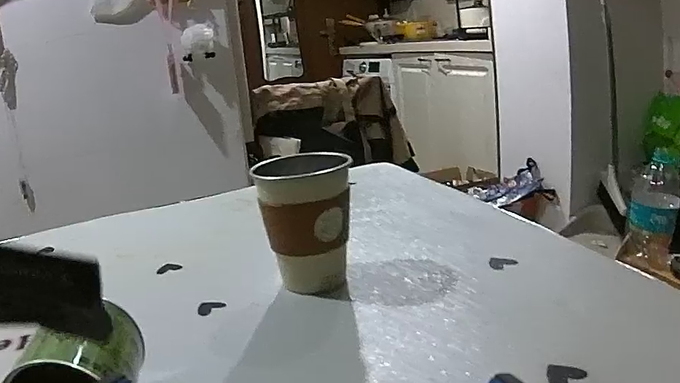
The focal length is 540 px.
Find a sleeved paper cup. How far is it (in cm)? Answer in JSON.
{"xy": [307, 231], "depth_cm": 42.3}
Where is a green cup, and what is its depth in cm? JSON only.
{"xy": [78, 370], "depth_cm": 24.9}
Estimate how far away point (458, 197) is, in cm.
64.9
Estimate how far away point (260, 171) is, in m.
0.45
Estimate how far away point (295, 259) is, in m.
0.44
